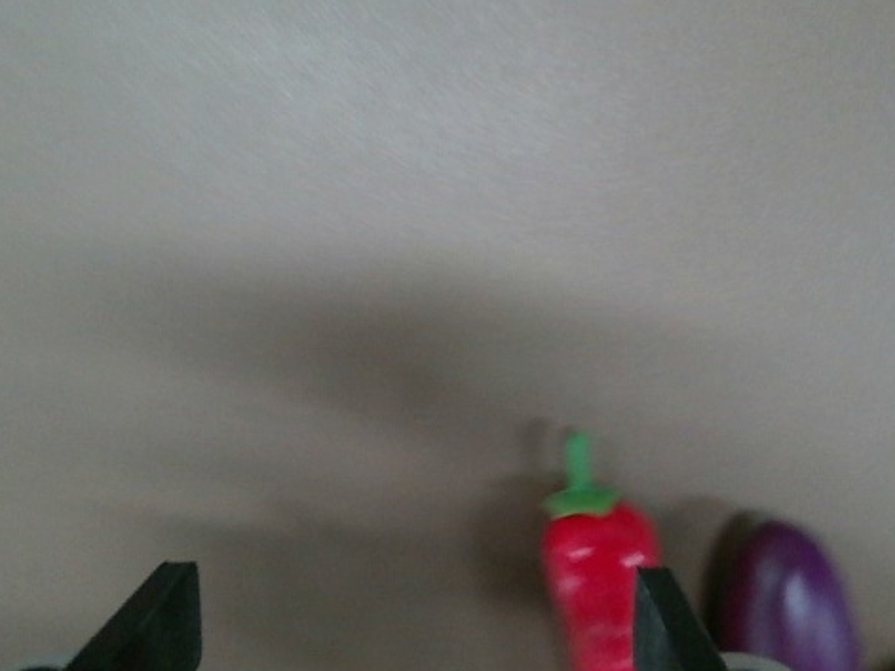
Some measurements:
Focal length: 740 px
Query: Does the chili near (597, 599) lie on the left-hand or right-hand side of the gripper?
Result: right
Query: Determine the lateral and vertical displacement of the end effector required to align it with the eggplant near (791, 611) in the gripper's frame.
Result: right 10.0 cm / down 2.6 cm
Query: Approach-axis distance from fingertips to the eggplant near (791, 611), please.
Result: 3.6 cm
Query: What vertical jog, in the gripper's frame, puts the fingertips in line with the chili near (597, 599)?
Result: down 2.5 cm
